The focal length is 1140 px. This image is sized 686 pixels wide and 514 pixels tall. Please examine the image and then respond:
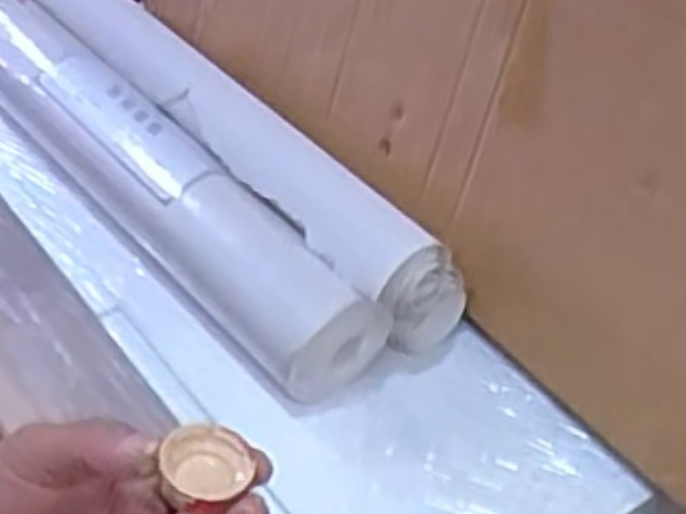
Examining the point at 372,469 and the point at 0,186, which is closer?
the point at 372,469

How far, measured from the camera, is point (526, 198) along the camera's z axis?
851mm

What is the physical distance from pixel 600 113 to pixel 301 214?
0.788 feet

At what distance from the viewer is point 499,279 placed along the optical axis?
34.81 inches

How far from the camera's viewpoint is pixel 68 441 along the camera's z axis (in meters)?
0.399

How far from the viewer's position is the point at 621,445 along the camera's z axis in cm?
81.0

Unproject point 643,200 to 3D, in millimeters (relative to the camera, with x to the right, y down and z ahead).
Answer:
(205, -38, 767)

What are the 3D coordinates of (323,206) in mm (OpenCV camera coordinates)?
(-15, -38, 869)

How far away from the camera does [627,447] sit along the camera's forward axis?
807 mm

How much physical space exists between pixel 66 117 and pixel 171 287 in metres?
0.196

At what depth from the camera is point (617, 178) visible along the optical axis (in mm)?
779

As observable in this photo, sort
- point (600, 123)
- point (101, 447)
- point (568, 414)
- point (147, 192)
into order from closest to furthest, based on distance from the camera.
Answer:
point (101, 447)
point (600, 123)
point (568, 414)
point (147, 192)

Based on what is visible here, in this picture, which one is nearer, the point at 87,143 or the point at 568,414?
the point at 568,414

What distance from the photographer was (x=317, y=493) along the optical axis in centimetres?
81.5

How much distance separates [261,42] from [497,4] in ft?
0.991

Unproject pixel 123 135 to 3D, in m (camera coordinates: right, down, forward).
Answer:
(-0.183, -0.102, 0.961)

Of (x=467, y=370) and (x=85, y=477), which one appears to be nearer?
(x=85, y=477)

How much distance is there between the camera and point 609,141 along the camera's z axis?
2.540 feet

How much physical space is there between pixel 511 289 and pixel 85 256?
1.183 feet

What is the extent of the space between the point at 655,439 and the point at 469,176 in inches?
9.62

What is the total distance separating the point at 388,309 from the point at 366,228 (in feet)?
0.206

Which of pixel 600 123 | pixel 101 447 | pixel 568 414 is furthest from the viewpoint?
pixel 568 414

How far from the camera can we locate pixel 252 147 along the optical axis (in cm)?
92.5
